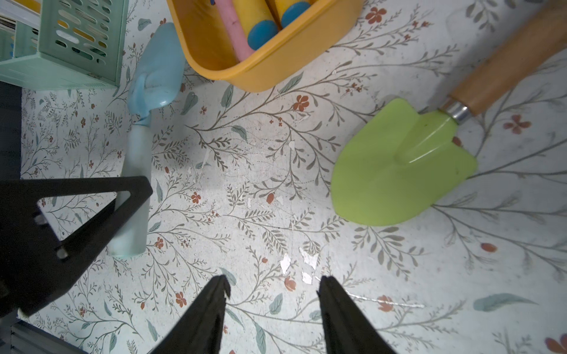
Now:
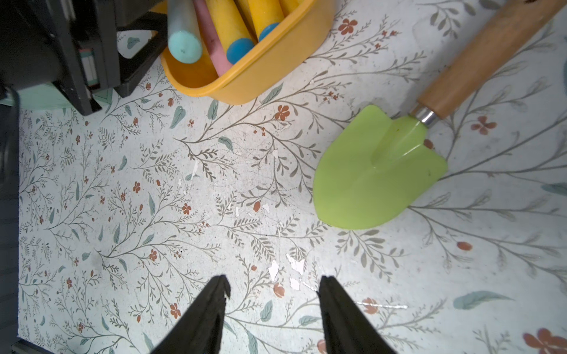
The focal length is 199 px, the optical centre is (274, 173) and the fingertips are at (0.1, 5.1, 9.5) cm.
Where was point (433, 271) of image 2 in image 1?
[454, 271]
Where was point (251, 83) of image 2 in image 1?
[271, 71]
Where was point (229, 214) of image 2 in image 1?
[240, 204]
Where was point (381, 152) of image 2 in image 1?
[406, 148]
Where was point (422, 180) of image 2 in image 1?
[449, 179]
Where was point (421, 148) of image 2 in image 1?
[449, 145]
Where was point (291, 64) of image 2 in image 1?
[313, 53]
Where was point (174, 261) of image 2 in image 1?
[181, 250]
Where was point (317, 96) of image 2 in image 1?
[340, 87]
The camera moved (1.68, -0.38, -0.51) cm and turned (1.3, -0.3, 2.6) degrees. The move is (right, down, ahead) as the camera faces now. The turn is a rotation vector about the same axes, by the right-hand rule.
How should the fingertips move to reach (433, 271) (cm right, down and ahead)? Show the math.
In image 1: (454, 271)
Lens distortion: small
With the camera's turn undone = (454, 271) rotated by (-1.3, 0.3, -2.6) degrees = (462, 269)
Shift in x = 462 - 433 = 29 px
Pixels from centre = 462 - 274 = 188 px
Depth = (focal length * move right - pixels from centre * move ahead) / shift = (199 * 1.68 - 188 * (-0.51)) / 29 = (334.32 - (-95.88)) / 29 = 430.2 / 29 = 14.8 cm
Right of the camera ~ 11.8 cm
Down from the camera ~ 6.8 cm
From the fingertips = (right, down, depth) - fingertips = (11.8, 6.8, 14.8) - (0.1, 5.1, 9.5) = (11.7, 1.7, 5.3) cm
Between the fingers? no
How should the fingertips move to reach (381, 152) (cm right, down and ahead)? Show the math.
In image 1: (406, 148)
Lens distortion: small
With the camera's turn undone = (406, 148) rotated by (-1.3, 0.3, -2.6) degrees = (406, 147)
Shift in x = 406 - 381 = 25 px
Pixels from centre = 406 - 274 = 132 px
Depth = (focal length * move right - pixels from centre * move ahead) / shift = (199 * 1.68 - 132 * (-0.51)) / 25 = (334.32 - (-67.32)) / 25 = 401.64 / 25 = 16.1 cm
Right of the camera = (x - centre x) * depth / focal length = (381 - 274) * 16.1 / 199 = 8.7 cm
Down from the camera = (y - centre y) * depth / focal length = (152 - 173) * 16.1 / 199 = -1.7 cm
From the fingertips = (right, down, depth) - fingertips = (8.7, -1.7, 16.1) - (0.1, 5.1, 9.5) = (8.6, -6.8, 6.6) cm
Between the fingers? no
